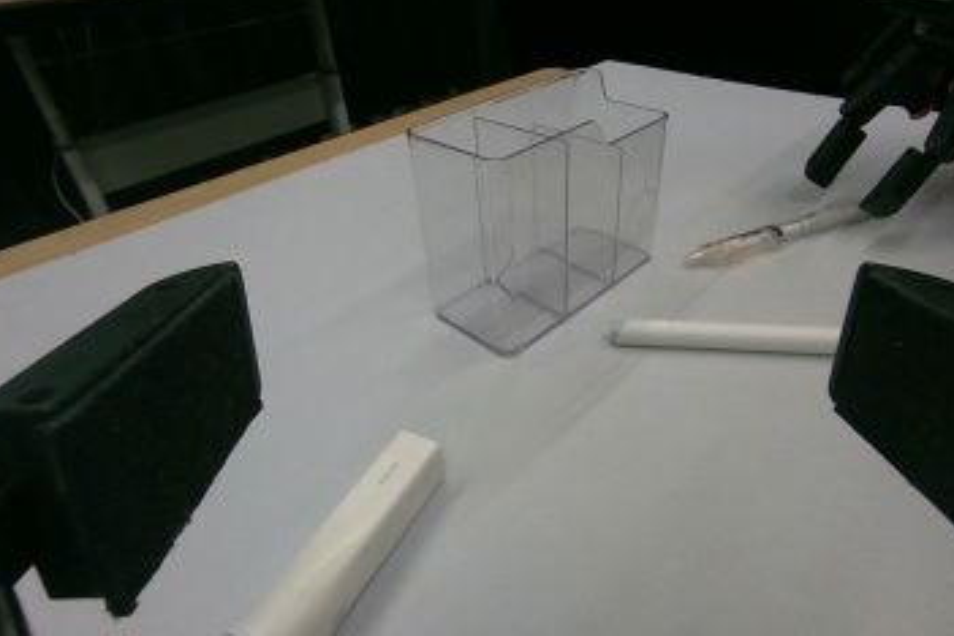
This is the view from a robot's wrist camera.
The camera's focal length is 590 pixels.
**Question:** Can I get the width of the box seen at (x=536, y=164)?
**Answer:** 13.0 centimetres

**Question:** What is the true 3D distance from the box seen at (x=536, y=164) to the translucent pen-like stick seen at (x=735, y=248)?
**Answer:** 16.4 centimetres

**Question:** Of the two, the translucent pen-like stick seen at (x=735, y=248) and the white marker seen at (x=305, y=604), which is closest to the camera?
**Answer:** the white marker

